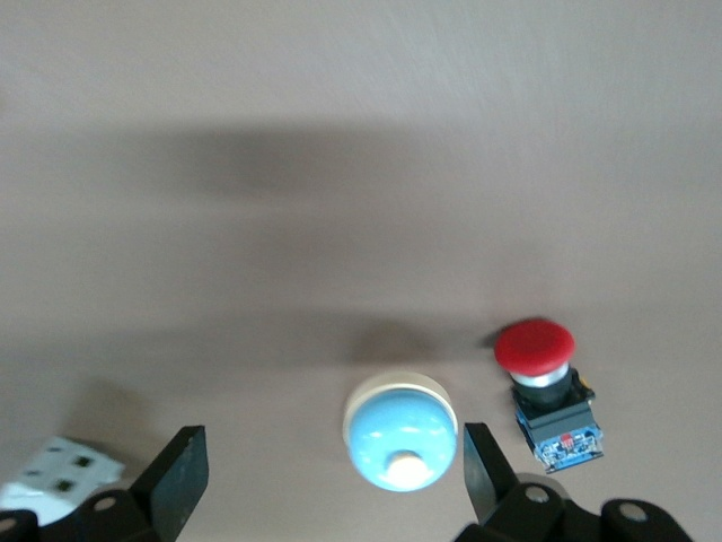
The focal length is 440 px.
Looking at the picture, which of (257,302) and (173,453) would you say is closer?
(173,453)

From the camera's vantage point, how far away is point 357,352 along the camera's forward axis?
0.239 metres

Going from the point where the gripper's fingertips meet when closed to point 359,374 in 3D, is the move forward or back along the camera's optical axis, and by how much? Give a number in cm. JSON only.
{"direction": "forward", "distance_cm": 8.0}

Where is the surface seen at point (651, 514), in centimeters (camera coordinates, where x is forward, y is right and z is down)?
(9.3, 6.2, 5.2)

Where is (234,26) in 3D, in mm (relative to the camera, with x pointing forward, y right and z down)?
(184, -55, -105)

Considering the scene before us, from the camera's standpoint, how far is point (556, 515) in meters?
0.097

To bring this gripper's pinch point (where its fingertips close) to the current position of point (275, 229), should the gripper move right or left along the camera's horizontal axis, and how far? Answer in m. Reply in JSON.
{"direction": "left", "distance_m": 0.032}

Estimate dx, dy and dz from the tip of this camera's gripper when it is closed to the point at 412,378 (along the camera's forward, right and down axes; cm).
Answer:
(7.6, 3.8, -0.2)

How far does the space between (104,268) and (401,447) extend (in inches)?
6.90

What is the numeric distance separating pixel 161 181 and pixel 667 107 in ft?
0.769

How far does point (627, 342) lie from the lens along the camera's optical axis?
0.236 m

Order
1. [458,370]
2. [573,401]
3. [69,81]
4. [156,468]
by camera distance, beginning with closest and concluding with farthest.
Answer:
[156,468] → [69,81] → [573,401] → [458,370]

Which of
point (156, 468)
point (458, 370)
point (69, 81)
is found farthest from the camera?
point (458, 370)

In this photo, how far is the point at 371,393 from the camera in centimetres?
23.5

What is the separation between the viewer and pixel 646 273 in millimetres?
222

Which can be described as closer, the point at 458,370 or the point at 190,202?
the point at 190,202

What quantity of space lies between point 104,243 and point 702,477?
0.371m

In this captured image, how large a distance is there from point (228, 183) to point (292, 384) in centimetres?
11.5

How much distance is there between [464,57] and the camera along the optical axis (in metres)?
0.188

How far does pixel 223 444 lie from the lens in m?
0.260

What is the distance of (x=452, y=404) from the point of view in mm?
250

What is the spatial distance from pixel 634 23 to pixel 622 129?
1.69 inches

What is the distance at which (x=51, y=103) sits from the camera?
0.193 meters

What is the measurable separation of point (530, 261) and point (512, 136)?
0.206 feet

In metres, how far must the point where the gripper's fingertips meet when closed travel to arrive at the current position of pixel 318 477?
0.126

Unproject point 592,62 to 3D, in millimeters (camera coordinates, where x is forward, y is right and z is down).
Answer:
(188, 100, -92)
